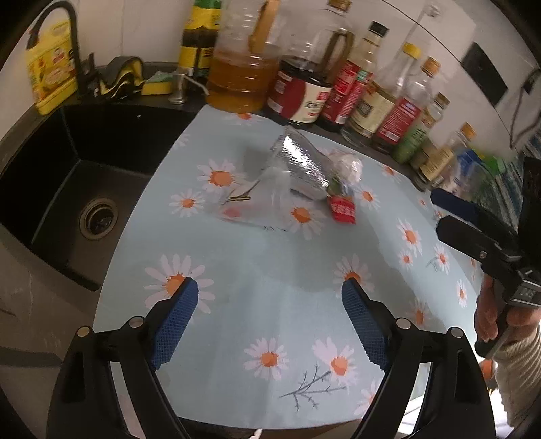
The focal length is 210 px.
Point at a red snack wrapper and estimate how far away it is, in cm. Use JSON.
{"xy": [342, 208], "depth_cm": 25.1}
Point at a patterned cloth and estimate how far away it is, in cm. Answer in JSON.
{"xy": [269, 351], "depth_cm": 16.3}
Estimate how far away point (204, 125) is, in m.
0.284
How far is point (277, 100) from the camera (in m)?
0.306
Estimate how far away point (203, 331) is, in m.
0.157
